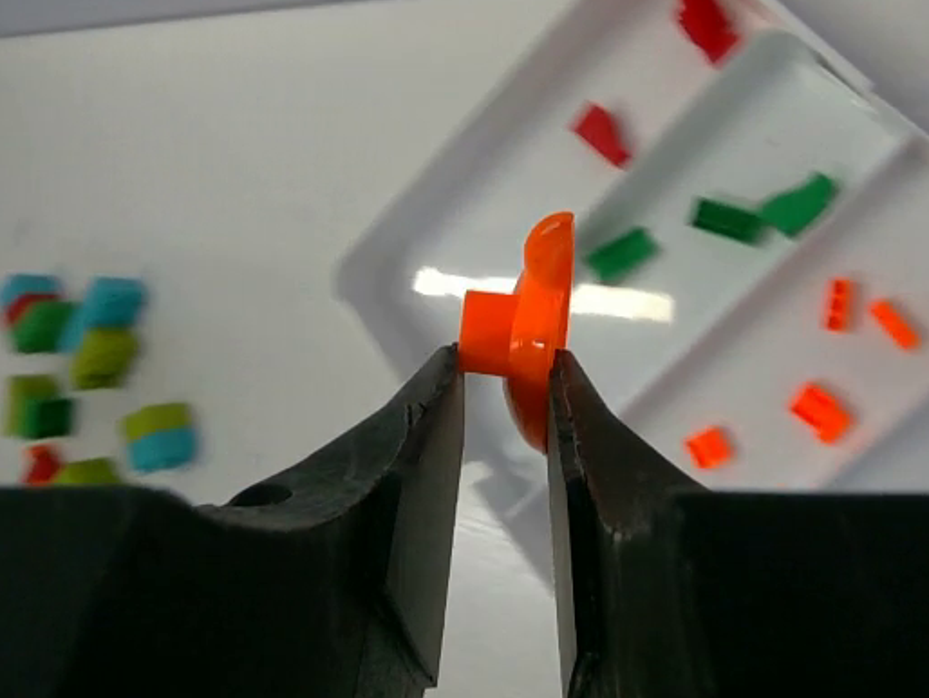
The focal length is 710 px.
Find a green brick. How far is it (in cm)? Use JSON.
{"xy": [37, 333], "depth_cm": 56.5}
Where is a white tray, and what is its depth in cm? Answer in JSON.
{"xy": [707, 339], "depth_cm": 35.7}
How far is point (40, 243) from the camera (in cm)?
63.6
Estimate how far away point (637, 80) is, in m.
0.385
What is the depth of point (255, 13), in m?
0.530
